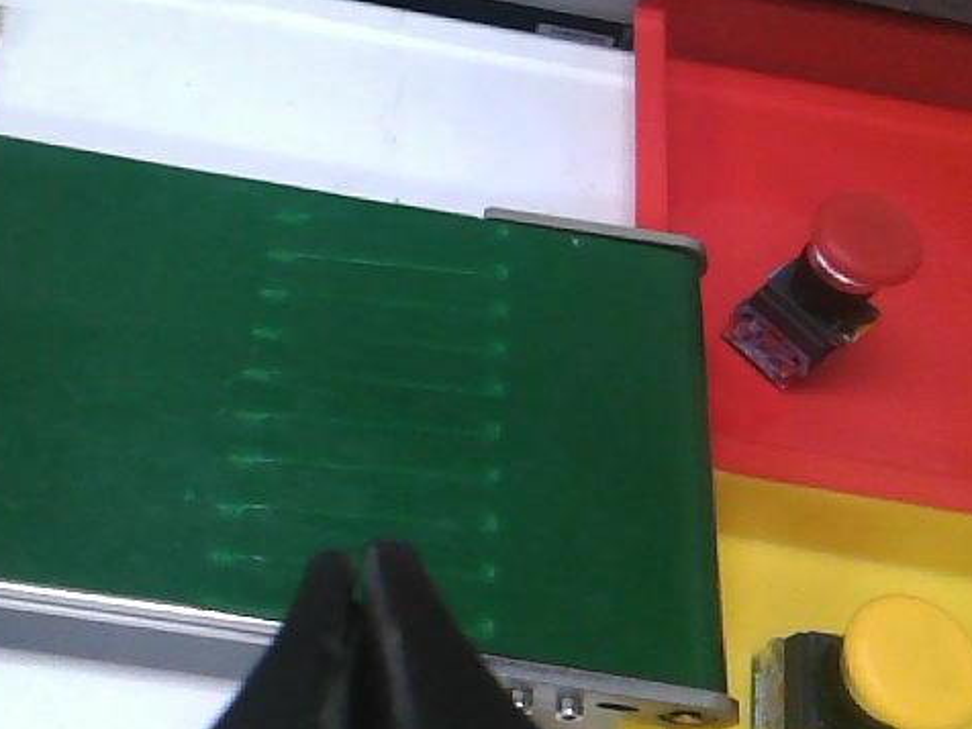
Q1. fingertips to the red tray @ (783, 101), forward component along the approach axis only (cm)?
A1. 40.3 centimeters

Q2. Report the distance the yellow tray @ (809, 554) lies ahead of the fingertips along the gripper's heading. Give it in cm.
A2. 22.2 centimeters

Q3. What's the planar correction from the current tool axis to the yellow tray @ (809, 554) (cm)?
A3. right: 16.0 centimeters and down: 12.7 centimeters

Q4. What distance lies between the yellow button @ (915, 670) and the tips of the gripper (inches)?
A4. 8.8 inches

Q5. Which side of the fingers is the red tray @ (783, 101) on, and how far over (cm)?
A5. right: 19.9 centimeters

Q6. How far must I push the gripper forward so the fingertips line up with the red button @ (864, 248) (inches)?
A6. 9.5 inches

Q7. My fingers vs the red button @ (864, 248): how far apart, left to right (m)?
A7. right: 0.169 meters

